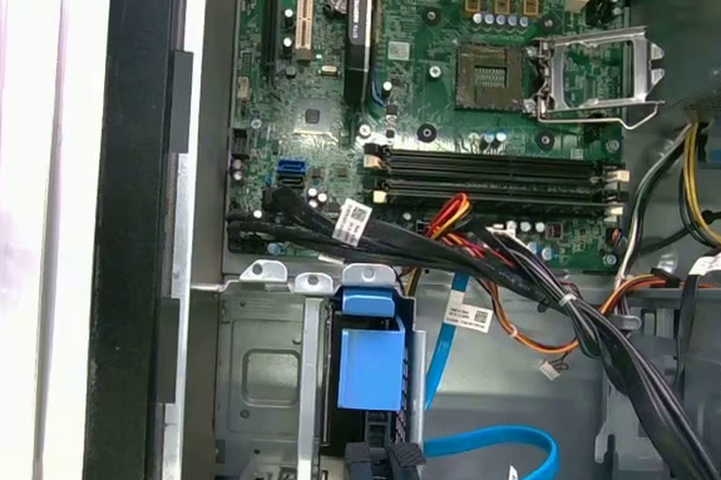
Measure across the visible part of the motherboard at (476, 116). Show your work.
Real size ≈ 22.9 cm
Edge pixels: (234, 109), (611, 120)
Size in the image = sqrt((611 - 234)^2 + (120 - 109)^2) = 377 px
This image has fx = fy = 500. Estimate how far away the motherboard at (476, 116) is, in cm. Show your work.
Depth = focal length * real size / size in the image = 500 * 22.9 / 377 = 30.4 cm
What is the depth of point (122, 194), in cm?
14.6
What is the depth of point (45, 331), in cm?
31.6
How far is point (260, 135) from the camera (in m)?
0.306
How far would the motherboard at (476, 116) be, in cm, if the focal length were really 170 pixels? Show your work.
Depth = focal length * real size / size in the image = 170 * 22.9 / 377 = 10.3 cm
